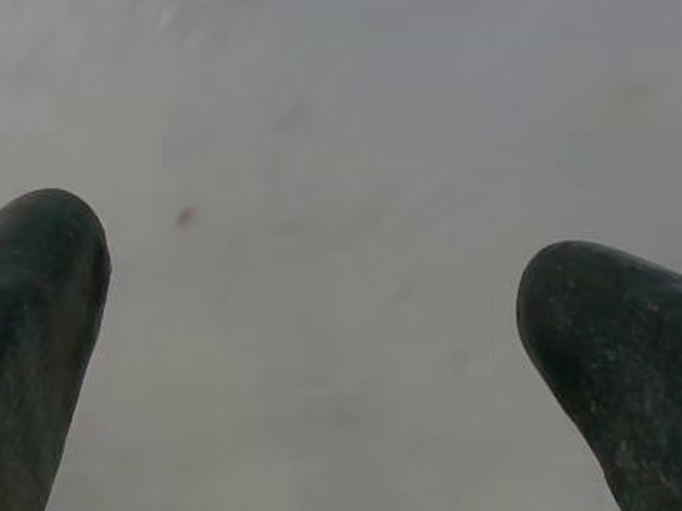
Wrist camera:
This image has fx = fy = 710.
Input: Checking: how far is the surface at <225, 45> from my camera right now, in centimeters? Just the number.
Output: 41.5
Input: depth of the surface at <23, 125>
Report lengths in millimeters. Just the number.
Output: 427
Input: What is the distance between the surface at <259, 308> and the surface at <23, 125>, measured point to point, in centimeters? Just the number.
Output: 21.6
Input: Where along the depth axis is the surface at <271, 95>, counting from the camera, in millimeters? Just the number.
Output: 438
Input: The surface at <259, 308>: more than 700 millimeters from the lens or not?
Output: No.
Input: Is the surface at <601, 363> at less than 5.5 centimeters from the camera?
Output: No.
